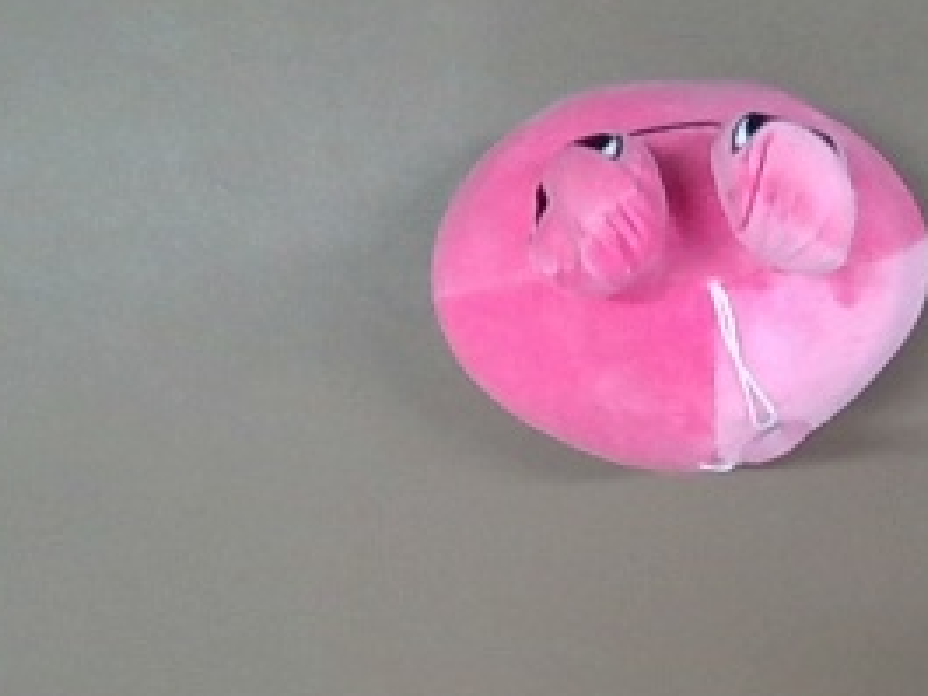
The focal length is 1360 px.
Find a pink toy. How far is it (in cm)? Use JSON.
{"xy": [681, 264], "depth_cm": 45.4}
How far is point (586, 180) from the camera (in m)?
0.416
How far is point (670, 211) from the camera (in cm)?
45.1
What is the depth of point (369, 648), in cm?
64.4
